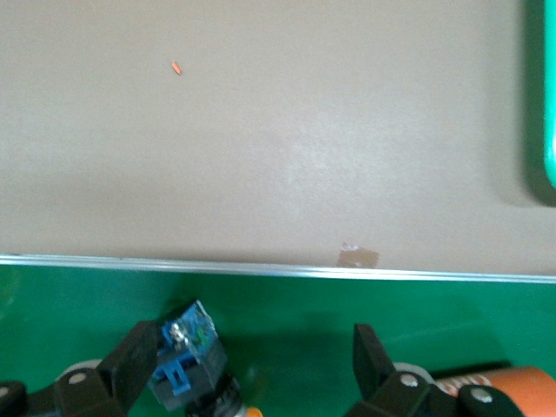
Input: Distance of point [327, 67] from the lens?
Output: 10.3 inches
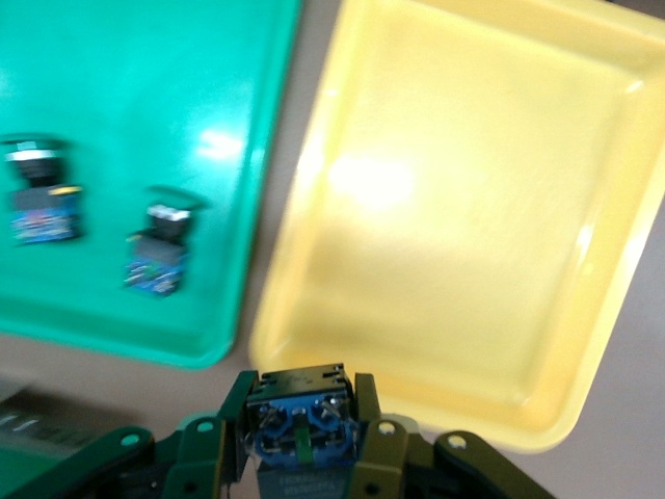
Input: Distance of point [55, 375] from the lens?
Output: 12.8 inches
